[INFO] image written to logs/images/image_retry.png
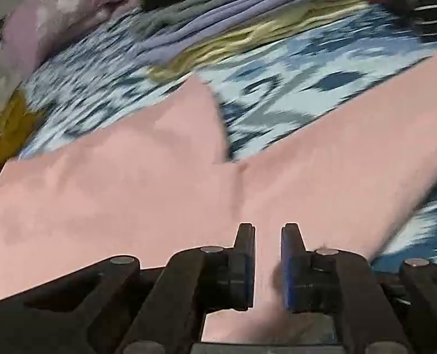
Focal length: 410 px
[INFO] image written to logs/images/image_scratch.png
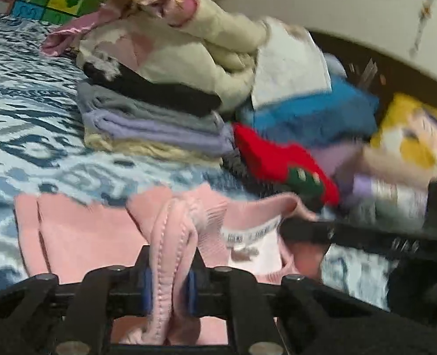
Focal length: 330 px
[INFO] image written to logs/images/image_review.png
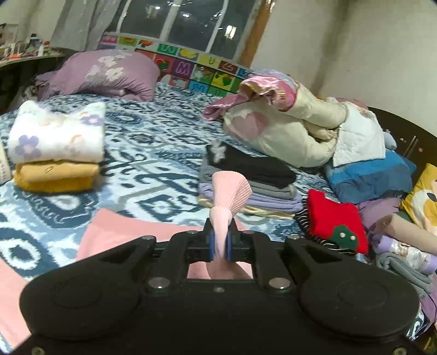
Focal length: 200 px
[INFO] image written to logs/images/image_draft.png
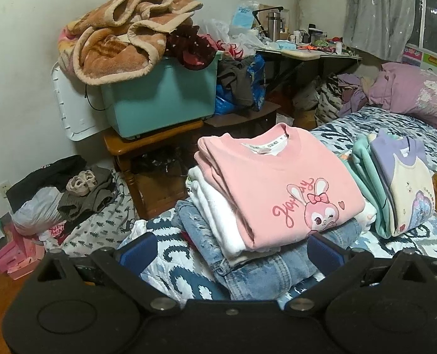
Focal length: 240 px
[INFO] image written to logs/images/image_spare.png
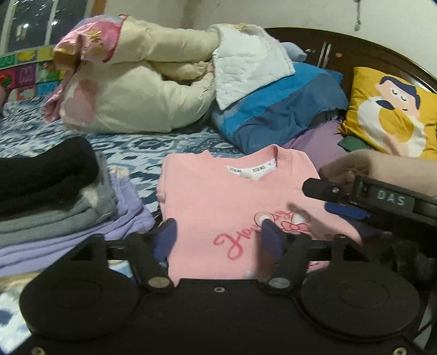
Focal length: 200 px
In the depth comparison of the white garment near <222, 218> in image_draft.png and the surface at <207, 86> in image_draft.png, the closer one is the white garment near <222, 218> in image_draft.png.
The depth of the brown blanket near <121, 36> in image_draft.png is 664 mm.
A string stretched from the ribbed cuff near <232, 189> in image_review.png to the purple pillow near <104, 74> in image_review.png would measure 1111 mm.
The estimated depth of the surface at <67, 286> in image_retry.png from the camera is 77 mm.
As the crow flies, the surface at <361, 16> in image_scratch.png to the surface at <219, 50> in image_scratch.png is 843 mm.
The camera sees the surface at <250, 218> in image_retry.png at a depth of 216 mm.
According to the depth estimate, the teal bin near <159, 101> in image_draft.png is 792 mm from the camera.
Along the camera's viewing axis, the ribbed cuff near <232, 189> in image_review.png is 165 mm out.
